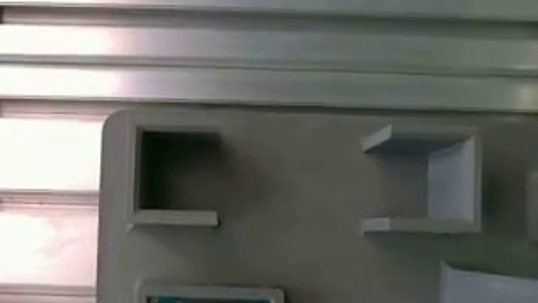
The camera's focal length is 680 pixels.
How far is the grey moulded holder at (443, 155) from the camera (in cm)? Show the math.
Physical span ≈ 3.8 cm
Edges: (421, 126), (421, 232)
Span in pixels = 232 - 126 = 106 px
Depth = focal length * physical span / span in pixels = 680 * 3.8 / 106 = 24.4 cm
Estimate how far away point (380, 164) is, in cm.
27.8
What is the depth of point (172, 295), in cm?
26.5
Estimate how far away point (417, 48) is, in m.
0.287
